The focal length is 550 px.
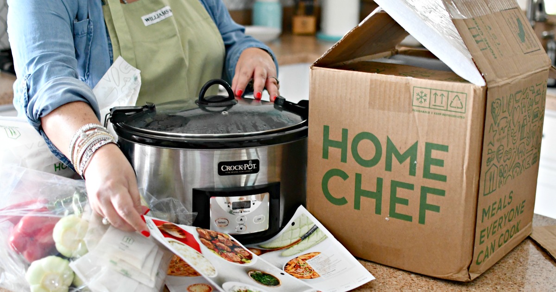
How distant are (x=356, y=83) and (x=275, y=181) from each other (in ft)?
0.65

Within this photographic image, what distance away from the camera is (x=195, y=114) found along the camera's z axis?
885 mm

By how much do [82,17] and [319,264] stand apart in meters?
0.63

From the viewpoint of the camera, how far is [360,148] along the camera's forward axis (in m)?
0.83

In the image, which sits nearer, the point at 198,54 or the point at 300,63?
the point at 198,54

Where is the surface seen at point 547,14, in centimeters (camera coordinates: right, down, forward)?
(123, -60, 252)

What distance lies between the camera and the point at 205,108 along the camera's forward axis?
919 millimetres

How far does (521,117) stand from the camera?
0.83 meters

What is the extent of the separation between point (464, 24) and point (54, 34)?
651mm

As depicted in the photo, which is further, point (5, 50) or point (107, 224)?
point (5, 50)

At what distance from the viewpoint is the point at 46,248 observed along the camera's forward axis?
702 millimetres

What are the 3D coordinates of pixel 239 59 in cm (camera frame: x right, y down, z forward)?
(-9, -20, 126)

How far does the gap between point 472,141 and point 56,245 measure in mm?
558

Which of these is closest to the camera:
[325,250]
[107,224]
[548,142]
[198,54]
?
[107,224]

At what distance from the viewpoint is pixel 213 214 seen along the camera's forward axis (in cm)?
84

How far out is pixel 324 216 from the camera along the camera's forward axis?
0.89 m

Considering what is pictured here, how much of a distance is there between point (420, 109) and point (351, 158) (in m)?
0.13

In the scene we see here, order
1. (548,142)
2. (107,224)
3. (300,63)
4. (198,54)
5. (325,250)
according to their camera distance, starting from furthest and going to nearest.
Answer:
(300,63) → (548,142) → (198,54) → (325,250) → (107,224)

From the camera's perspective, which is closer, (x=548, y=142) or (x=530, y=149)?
(x=530, y=149)

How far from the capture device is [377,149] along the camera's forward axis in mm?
814

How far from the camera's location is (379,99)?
0.79 meters

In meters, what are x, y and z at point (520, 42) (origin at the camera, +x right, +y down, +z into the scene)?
(0.37, -0.16, 0.85)

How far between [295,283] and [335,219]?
16cm
